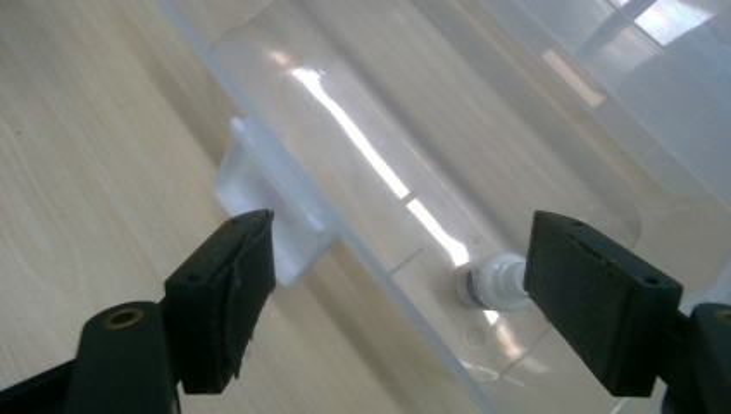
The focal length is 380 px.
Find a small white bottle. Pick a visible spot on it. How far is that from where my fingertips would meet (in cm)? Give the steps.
Where the fingertips would meet: pixel (394, 228), depth ≈ 11.2 cm
Small white bottle: pixel (490, 278), depth ≈ 19.5 cm
Forward = object depth - fingertip depth = 19.5 - 11.2 = 8.3 cm
Right of the fingertips ≈ 5.7 cm
Down from the fingertips ≈ 3.1 cm
Distance = √(forward² + right² + down²) = √(8.3² + 5.7² + 3.1²) = 10.5 cm
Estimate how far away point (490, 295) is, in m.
0.20
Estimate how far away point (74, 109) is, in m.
0.26
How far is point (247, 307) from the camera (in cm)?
8.1
